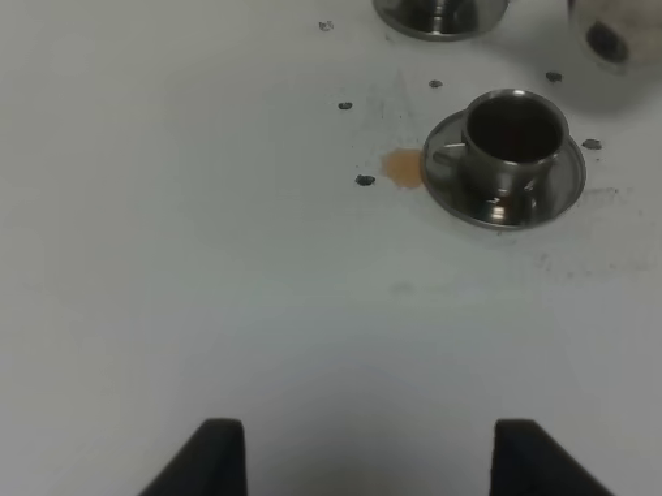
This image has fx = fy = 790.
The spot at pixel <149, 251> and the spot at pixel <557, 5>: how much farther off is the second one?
126 millimeters
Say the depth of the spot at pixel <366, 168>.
459 millimeters
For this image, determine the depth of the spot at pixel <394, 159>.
464 millimeters
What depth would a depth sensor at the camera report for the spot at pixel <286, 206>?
443 millimeters
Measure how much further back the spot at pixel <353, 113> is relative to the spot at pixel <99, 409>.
116 millimeters
